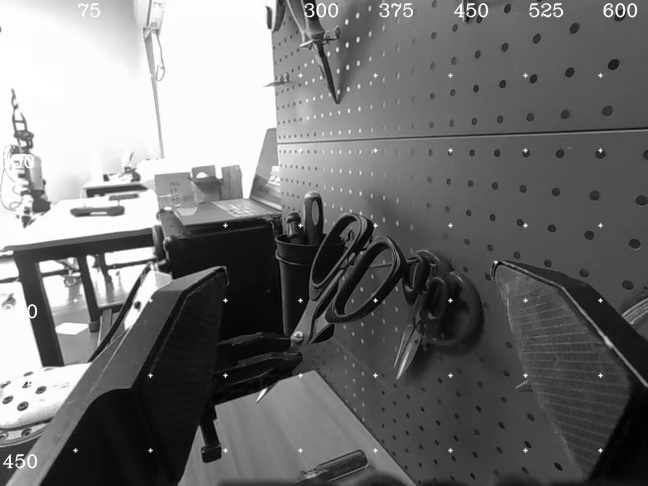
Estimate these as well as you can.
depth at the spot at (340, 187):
505 mm
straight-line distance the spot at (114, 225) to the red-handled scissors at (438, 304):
1281 mm
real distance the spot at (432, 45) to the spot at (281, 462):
484 mm
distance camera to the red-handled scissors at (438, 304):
341 mm
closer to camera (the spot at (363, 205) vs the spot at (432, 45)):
the spot at (432, 45)
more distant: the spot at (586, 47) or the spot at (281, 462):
the spot at (281, 462)
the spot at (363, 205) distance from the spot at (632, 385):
403 mm
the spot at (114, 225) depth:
1338 mm
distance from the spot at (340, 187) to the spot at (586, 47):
315 mm
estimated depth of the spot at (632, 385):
62 mm
